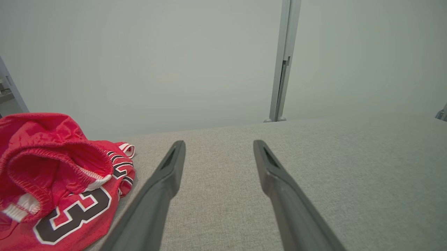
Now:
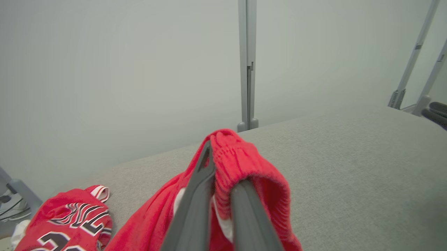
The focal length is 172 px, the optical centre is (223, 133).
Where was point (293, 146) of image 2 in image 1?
[329, 137]
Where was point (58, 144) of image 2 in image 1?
[92, 112]
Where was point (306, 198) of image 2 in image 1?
[344, 184]
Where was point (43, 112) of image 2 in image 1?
[84, 79]
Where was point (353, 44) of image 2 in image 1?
[399, 52]
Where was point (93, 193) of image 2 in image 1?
[120, 147]
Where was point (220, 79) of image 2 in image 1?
[253, 70]
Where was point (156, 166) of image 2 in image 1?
[182, 137]
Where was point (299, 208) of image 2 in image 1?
[336, 192]
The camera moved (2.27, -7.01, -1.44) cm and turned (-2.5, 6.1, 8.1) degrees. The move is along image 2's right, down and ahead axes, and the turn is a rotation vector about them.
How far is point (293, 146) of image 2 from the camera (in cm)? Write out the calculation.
Match in image 1: (329, 137)
Lens distortion: small
With the camera's turn undone = (329, 137) rotated by (2.5, -6.1, -8.1) degrees = (304, 117)
Shift in y = 117 − 146 = -29 px
Pixels from centre = 117 − 133 = -16 px
Depth = (focal length × move down − pixels from centre × move ahead) ÷ shift = (172 × (-7.01) − (-16) × (-1.44)) ÷ (-29) = (-1205.72 − 23.04) ÷ (-29) = -1228.76 ÷ (-29) = 42.4 cm
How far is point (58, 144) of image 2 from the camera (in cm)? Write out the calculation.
Match in image 1: (92, 112)
Lens distortion: too large to triangulate
Depth ≈ 60.6 cm
